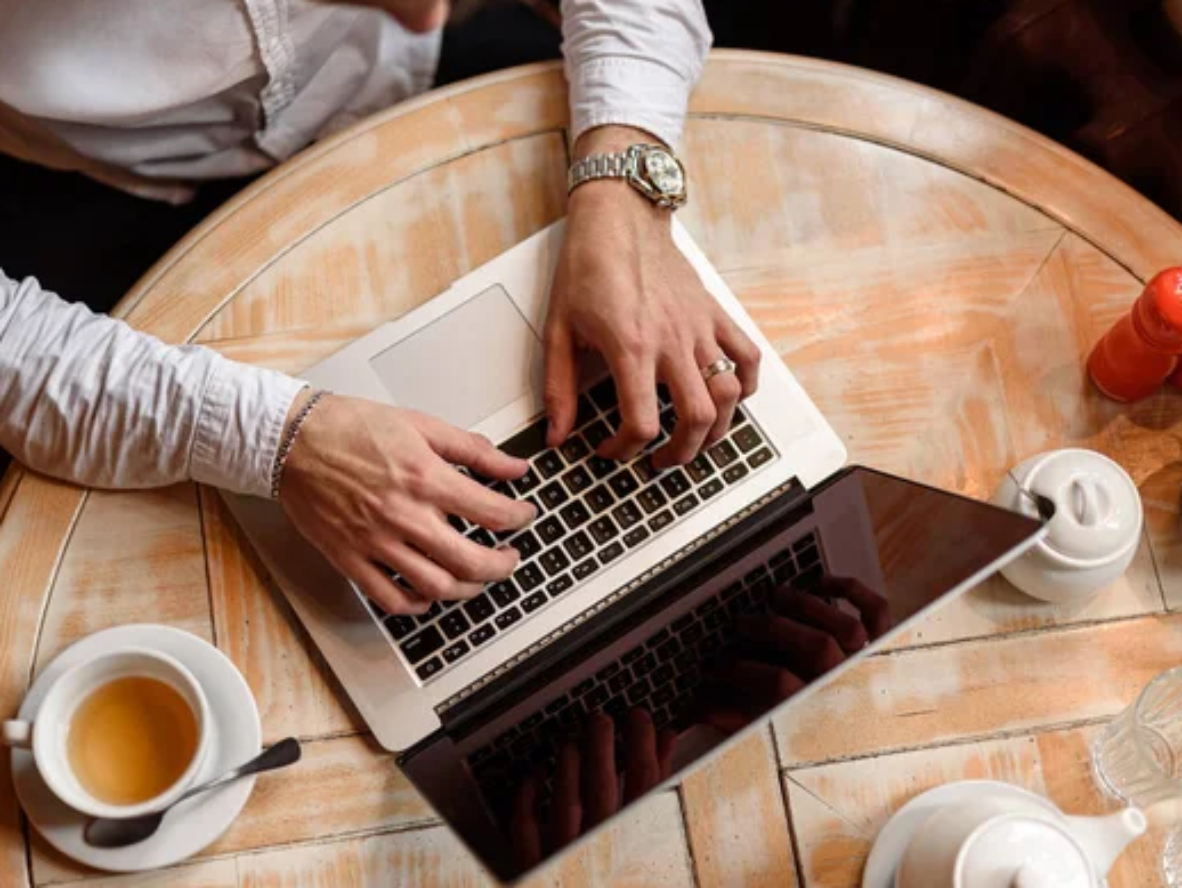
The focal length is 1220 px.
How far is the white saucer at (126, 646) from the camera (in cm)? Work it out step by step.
Endpoints: (4, 733), (262, 733)
True size ≈ 18.8 cm
Size in the image = 262 - 4 = 258 px
Distance = focal length × true size / size in the image = 1220 × 18.8 / 258 = 88.9 cm
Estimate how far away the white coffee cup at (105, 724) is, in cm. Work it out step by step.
Endpoints: (2, 733), (207, 733)
True size ≈ 14.3 cm
Size in the image = 207 - 2 = 205 px
Distance = focal length × true size / size in the image = 1220 × 14.3 / 205 = 85.1 cm
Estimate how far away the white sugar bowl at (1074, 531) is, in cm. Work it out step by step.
Endpoints: (1068, 447), (1068, 604)
True size ≈ 12.0 cm
Size in the image = 604 - 447 = 157 px
Distance = focal length × true size / size in the image = 1220 × 12.0 / 157 = 93.2 cm
